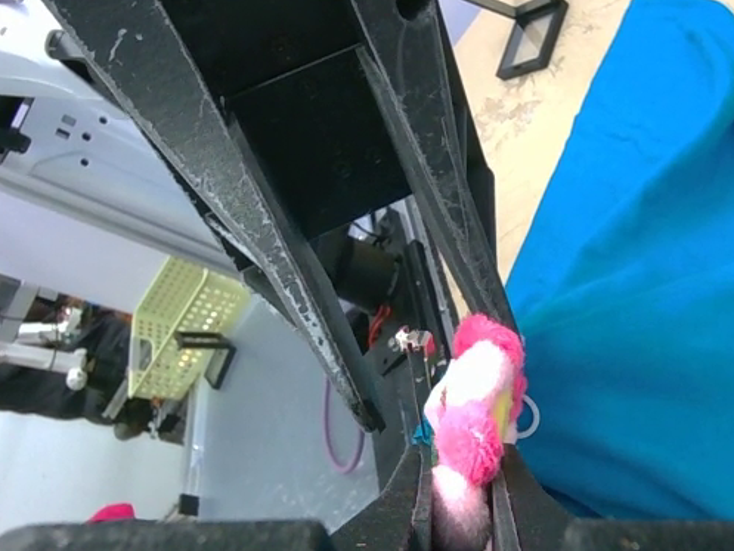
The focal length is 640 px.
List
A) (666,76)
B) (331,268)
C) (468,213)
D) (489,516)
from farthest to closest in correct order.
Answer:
(331,268)
(666,76)
(468,213)
(489,516)

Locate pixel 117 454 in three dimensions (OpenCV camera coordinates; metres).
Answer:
(-1.109, 0.812, 3.091)

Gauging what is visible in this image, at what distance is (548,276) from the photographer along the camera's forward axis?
46.9 cm

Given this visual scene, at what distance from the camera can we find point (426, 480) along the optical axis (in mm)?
113

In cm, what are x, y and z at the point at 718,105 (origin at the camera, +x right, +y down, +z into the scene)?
(22.4, -10.9, 38.1)

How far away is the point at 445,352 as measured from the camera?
1.823 feet

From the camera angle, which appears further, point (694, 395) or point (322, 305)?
point (694, 395)

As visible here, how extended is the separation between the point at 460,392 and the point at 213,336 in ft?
3.217

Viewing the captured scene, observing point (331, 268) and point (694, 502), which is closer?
point (694, 502)

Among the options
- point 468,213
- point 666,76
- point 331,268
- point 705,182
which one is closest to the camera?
point 468,213

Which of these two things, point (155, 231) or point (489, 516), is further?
point (155, 231)

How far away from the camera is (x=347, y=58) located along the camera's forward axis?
172 mm

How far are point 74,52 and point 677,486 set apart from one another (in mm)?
358

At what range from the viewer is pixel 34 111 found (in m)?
0.475

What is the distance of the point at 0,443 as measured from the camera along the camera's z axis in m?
2.917

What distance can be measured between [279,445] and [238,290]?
351mm

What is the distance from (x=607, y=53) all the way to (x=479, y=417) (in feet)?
1.531

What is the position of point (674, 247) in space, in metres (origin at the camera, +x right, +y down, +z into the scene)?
(0.193, -0.018, 0.379)

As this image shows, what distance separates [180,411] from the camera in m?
1.432

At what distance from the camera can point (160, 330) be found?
1277mm

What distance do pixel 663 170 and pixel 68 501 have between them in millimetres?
3039

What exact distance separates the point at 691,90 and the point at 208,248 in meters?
0.687

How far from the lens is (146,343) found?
49.71 inches
